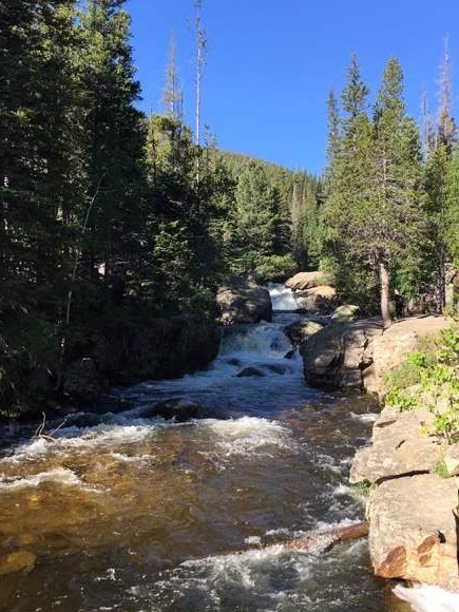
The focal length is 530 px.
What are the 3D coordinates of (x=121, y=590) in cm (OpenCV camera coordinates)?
(-154, 408, 776)

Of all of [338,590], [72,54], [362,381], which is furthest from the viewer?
[72,54]

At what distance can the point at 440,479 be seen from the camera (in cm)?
902

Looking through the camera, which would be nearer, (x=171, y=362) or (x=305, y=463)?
(x=305, y=463)

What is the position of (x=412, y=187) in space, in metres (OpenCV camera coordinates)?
(9.04, -5.88, 25.78)

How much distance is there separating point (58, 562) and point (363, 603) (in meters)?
4.67

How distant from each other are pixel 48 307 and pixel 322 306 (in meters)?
31.6

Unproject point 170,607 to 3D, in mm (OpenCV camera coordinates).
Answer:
(-795, 4067, 7301)

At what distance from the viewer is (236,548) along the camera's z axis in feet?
29.4

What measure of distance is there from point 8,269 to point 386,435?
12017 mm

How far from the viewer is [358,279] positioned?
31754 millimetres

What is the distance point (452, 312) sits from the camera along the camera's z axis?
31.6 feet

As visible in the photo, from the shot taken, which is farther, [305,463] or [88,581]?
[305,463]

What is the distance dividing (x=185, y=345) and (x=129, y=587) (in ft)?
60.3

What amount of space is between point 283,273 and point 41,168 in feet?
138

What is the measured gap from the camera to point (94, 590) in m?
7.76

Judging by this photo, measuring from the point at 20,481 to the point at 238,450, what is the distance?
5.32 meters

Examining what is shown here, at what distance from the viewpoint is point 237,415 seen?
18.1 meters

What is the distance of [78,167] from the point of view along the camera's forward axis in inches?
920

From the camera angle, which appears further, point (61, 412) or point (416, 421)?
point (61, 412)

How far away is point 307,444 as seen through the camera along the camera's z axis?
47.5 feet

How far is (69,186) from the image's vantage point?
18.1m

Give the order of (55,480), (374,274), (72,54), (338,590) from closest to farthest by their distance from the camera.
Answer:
(338,590)
(55,480)
(72,54)
(374,274)
